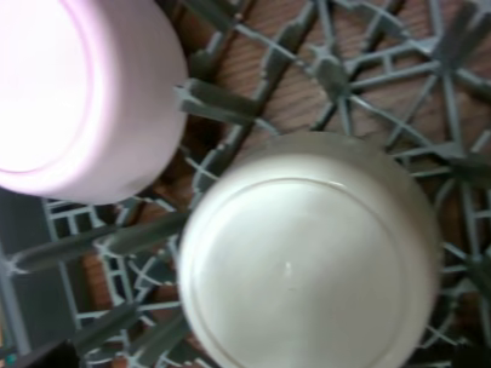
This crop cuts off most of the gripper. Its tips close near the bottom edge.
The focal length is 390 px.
the white bowl @ (310, 252) side relative to gripper (left/right) - right
